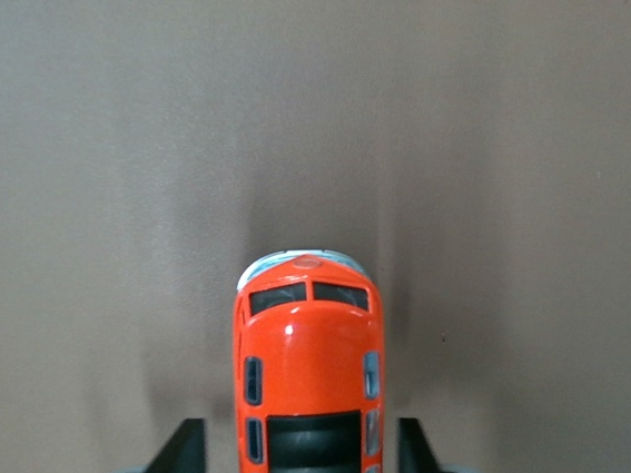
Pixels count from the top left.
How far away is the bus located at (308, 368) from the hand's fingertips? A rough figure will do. Close to 0.06 m.
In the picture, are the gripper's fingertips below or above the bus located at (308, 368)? In the picture, the gripper's fingertips are below the bus located at (308, 368).
